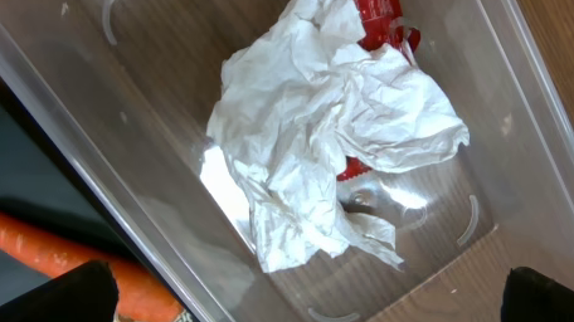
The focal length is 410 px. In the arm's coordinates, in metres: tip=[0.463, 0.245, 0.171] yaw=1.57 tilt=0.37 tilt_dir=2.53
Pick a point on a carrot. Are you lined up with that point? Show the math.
Carrot: at (48, 254)
Going straight down, the gripper lands at: (257, 161)
Offset right in the image ≈ -0.117 m
Offset up in the image ≈ -0.053 m
Image right, in the arm's axes = (cos(yaw), sin(yaw)) = (cos(1.57), sin(1.57)) = (0.001, 1.000)
Image up, in the arm's axes = (-sin(yaw), cos(yaw)) = (-1.000, 0.001)
Move = offset right × image right + offset up × image up = -0.117 × (0.001, 1.000) + (-0.053) × (-1.000, 0.001) = (0.053, -0.117) m
Target = tip + move = (0.463, 0.245) + (0.053, -0.117) = (0.516, 0.128) m
Length of the move = √(0.053² + (-0.117)²) = 0.128 m
Lined up (within 0.02 m)? 0.128 ≥ 0.02, so no
